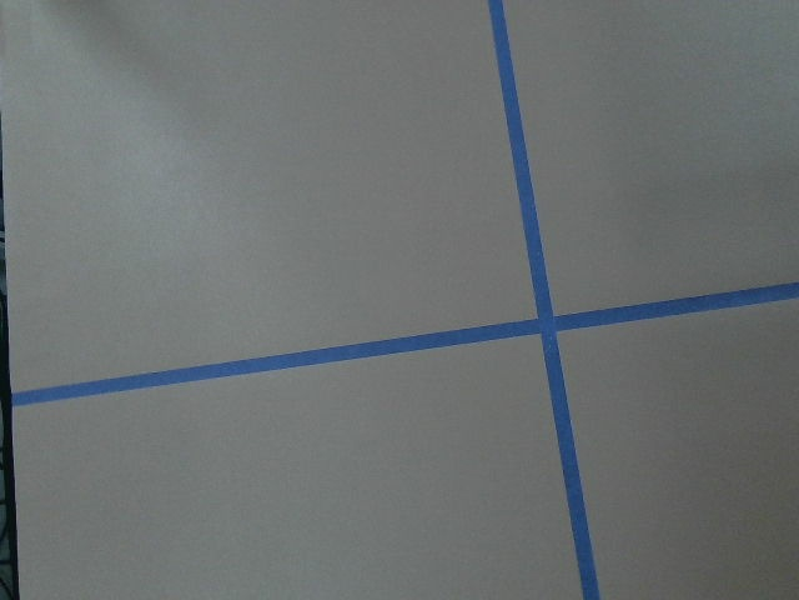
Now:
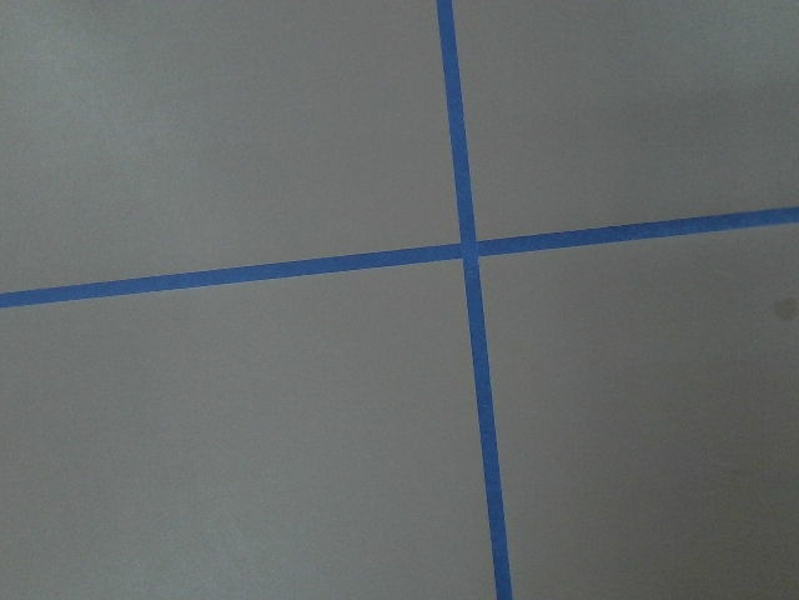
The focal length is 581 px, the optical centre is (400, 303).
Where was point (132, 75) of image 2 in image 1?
[227, 178]
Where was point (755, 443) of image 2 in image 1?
out of view
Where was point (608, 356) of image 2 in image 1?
[693, 426]
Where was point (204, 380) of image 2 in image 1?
[293, 459]
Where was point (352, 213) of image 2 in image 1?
[432, 294]
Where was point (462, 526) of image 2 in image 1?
out of view
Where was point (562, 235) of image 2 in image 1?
[636, 308]
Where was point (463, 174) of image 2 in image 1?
[536, 254]
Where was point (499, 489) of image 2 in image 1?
[592, 565]
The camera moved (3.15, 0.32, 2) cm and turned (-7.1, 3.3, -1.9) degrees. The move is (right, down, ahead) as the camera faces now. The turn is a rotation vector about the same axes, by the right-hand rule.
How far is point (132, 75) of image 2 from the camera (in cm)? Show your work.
Match in image 1: (227, 178)
Lens distortion: small
Corrected for the turn = (227, 178) rotated by (7.1, -3.3, 1.9) degrees = (189, 90)
Shift in x = 189 - 132 = 57 px
Pixels from centre = 189 - 400 = -211 px
Depth = (focal length × move right - pixels from centre × move ahead) / shift = (581 × 3.15 - (-211) × 2) / 57 = (1830.15 - (-422)) / 57 = 2252.15 / 57 = 39.5 cm
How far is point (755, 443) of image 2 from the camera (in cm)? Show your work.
Match in image 1: out of view, so can't triangulate
Depth by eye ≈ 35.6 cm
